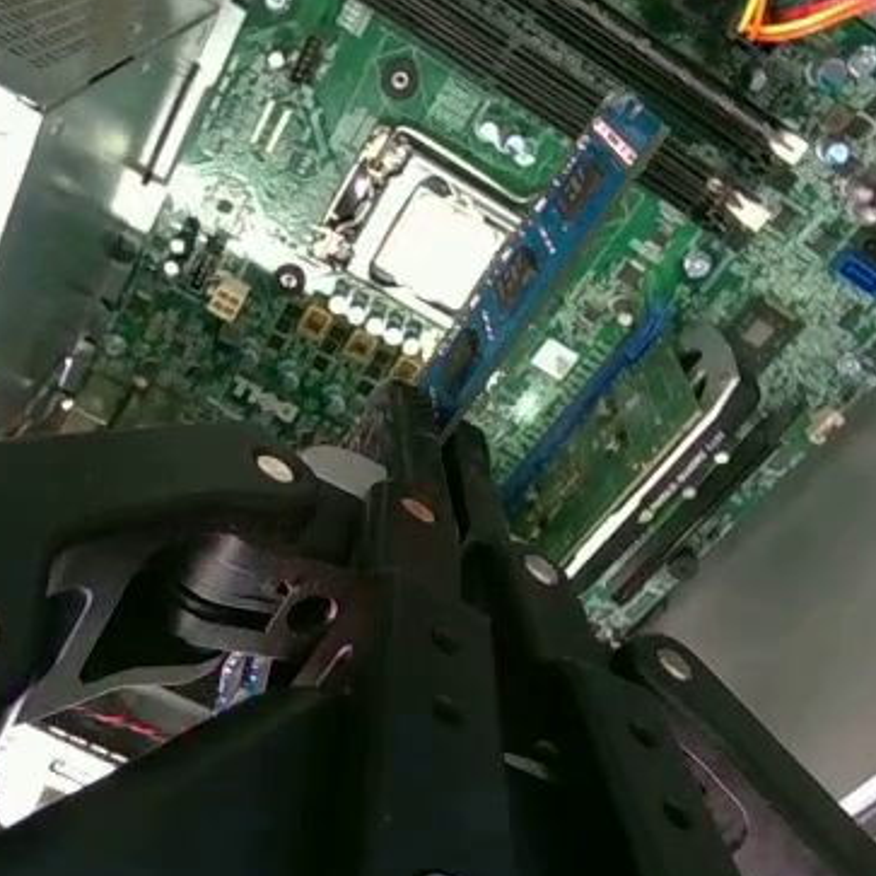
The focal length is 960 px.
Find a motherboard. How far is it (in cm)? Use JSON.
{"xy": [406, 92], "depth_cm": 29.3}
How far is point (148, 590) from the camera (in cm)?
11.2
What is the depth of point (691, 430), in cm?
27.2
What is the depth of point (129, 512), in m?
0.096
